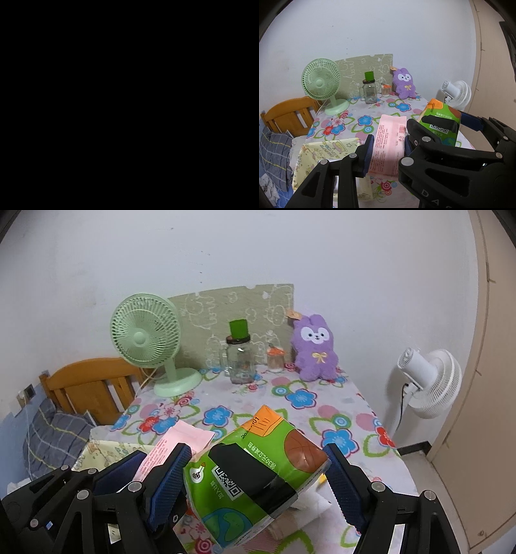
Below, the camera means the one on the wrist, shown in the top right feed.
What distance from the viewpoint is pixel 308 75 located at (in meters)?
0.32

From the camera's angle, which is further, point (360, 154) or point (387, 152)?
point (387, 152)

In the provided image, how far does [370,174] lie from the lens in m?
0.09

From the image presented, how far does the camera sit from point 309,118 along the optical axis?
61.4 cm

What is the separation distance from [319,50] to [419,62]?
0.72m

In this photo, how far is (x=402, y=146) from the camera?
0.11m

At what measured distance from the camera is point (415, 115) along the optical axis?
476 millimetres

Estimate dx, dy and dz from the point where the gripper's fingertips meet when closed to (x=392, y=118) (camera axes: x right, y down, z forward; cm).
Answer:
(0.6, -2.4, 1.1)

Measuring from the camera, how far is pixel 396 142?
0.12 m

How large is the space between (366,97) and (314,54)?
0.49 meters

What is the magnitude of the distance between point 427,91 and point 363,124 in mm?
659

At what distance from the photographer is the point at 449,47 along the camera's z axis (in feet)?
2.05

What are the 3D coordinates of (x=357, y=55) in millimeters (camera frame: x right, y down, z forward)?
(-200, -364, 533)

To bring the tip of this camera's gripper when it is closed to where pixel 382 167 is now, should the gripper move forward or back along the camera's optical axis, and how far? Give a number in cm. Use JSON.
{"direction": "back", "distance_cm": 3.5}

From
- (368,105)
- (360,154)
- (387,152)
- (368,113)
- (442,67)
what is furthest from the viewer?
(442,67)

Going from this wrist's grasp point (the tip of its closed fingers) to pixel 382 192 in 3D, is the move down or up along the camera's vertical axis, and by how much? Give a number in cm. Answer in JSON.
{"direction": "down", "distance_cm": 18.0}

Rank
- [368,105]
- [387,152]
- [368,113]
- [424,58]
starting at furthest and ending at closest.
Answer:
[424,58]
[368,105]
[368,113]
[387,152]

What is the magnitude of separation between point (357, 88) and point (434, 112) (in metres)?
0.63

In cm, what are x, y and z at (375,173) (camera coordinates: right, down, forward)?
(-1.4, 6.8, 9.1)

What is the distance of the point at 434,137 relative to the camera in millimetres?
72

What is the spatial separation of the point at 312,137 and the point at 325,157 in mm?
197

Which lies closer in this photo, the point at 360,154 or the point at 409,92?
the point at 360,154

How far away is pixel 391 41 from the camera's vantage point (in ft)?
1.75

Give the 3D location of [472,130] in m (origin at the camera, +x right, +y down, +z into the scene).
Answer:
(1.165, 0.267, 0.984)

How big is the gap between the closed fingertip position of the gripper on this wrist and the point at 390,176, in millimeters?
54

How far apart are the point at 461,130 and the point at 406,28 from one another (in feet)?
4.88

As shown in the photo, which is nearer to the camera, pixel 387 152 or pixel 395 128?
pixel 387 152
